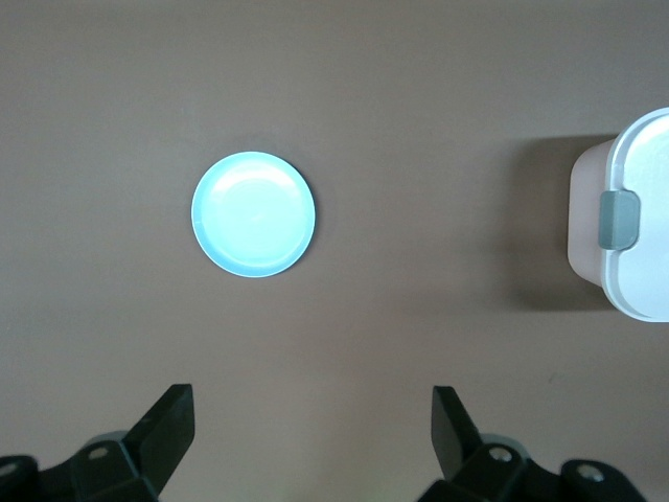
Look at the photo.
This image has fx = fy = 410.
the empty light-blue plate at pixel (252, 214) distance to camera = 61.4 centimeters.
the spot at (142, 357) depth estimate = 65.8 centimeters.
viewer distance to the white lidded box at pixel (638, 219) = 43.8 centimeters.
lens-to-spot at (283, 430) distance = 66.4 centimeters.
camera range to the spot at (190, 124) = 60.3 centimeters.
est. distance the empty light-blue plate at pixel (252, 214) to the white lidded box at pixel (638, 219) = 49.0 centimeters.
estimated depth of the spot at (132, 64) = 59.4 centimeters.
